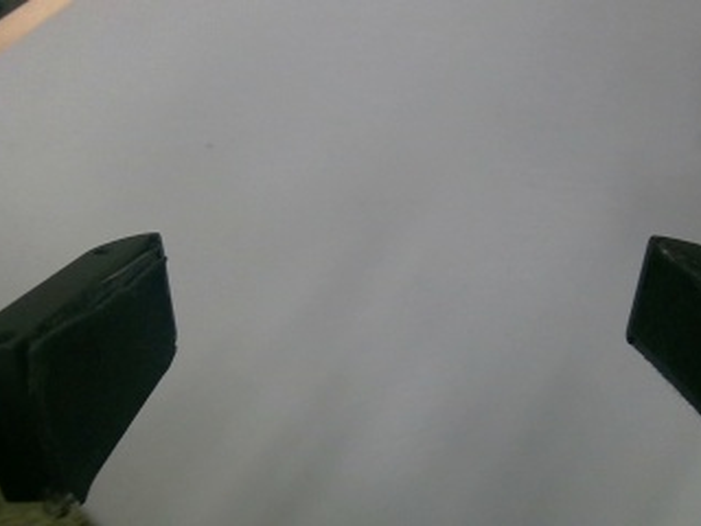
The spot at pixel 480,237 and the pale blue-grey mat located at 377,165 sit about 6.4 cm from each other.
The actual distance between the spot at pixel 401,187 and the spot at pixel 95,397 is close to 19.2 cm.
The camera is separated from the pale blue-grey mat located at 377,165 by 24.6 cm.
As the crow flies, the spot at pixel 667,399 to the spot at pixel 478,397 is 8.6 cm.
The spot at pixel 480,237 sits 23.2 cm from the camera.
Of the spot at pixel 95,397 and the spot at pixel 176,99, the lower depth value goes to the spot at pixel 95,397.
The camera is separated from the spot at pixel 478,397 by 20.8 cm.
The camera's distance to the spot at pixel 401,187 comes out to 24.2 cm.
